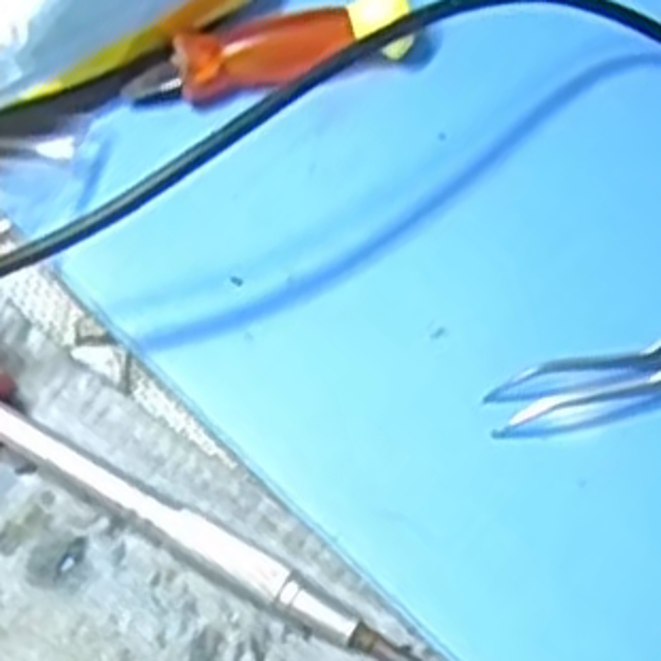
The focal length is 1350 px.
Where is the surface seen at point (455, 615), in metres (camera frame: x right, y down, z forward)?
(0.023, 0.053, 0.247)

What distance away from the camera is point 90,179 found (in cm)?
30.0

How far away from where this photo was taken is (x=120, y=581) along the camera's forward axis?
25.7cm

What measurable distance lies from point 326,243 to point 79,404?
63mm

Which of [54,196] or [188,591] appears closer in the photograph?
[188,591]

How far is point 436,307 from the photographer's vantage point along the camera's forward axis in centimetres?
28.7

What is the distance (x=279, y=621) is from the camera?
0.252 metres

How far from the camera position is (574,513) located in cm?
26.0

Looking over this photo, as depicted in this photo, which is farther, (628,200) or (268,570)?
(628,200)

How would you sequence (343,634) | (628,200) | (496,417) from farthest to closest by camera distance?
(628,200), (496,417), (343,634)

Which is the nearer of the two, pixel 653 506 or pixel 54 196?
pixel 653 506

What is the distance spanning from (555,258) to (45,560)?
12.6 cm

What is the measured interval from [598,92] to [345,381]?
0.310 ft

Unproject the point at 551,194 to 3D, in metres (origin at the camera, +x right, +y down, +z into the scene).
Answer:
(0.049, -0.030, 0.304)

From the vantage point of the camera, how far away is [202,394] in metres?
0.273

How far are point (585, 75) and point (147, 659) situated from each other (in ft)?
0.544

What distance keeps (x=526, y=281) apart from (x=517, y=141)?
37mm

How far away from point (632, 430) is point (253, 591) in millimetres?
82

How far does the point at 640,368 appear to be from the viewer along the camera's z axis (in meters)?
0.271

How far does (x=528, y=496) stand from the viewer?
0.860 ft

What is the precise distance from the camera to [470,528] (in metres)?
0.258

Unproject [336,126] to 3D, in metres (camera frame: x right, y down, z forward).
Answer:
(0.001, -0.046, 0.310)

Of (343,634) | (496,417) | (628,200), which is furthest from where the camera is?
(628,200)
